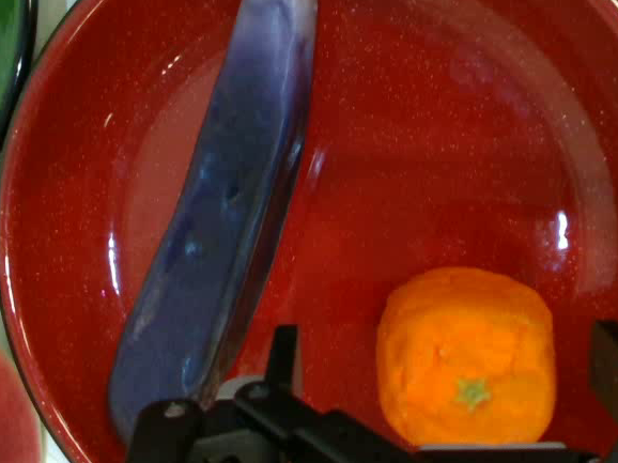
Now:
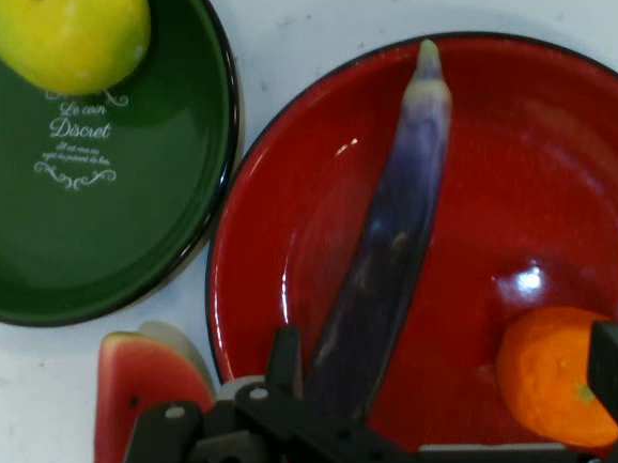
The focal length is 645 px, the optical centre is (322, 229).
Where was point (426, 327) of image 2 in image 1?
[293, 289]
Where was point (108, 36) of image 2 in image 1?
out of view
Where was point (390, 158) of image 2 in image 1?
[228, 58]
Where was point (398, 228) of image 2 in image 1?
[238, 159]
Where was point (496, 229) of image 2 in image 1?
[388, 161]
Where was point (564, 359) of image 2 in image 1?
[444, 349]
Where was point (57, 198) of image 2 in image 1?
out of view
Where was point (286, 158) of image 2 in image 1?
[103, 57]
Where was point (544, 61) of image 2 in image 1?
out of view
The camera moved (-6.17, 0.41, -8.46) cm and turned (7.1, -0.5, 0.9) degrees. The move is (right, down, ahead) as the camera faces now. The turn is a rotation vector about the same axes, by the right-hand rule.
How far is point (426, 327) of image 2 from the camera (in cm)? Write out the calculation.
Match in image 1: (293, 289)
Lens distortion: small
With the camera's turn undone = (293, 289) rotated by (-7.1, 0.5, -0.9) degrees = (300, 371)
Disparity in x = 300 − 426 = -126 px
Pixels from centre = 300 − 322 = -22 px
Depth = (focal length × move right − pixels from centre × move ahead) ÷ disparity = (645 × (-6.17) − (-22) × (-8.46)) ÷ (-126) = (-3979.65 − 186.12) ÷ (-126) = -4165.77 ÷ (-126) = 33.1 cm
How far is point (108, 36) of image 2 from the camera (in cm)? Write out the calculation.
Match in image 1: out of view, so can't triangulate
Estimated depth ≈ 32.6 cm
